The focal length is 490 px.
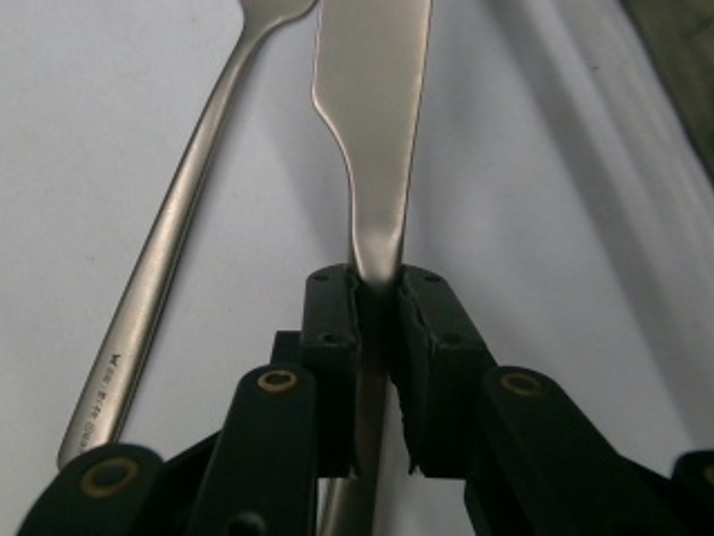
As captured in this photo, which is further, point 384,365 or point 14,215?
point 14,215

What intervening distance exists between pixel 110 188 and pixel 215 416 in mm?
66

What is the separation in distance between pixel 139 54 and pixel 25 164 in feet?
0.139

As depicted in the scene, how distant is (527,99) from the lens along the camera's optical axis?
12.4 centimetres

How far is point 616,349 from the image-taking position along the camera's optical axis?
12.6 cm

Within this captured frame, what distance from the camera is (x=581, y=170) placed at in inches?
4.91

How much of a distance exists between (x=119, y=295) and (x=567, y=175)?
0.392 ft

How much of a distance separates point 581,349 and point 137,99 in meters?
0.131

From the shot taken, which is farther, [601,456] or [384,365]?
[384,365]

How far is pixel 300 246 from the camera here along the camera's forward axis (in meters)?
0.125

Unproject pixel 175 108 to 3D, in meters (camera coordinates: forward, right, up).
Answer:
(0.123, -0.048, 0.042)

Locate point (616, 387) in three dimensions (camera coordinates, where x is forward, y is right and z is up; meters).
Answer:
(0.126, 0.065, -0.030)

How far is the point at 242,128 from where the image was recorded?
124 millimetres

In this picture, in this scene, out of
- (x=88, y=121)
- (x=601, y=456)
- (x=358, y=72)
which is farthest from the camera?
(x=88, y=121)

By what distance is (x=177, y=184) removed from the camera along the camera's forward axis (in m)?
0.123

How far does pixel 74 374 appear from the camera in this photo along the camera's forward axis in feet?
0.409

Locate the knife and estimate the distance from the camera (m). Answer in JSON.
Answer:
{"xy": [375, 110], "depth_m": 0.088}

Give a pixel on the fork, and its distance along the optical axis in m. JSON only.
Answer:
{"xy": [186, 202], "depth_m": 0.123}

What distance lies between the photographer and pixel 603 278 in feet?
0.411
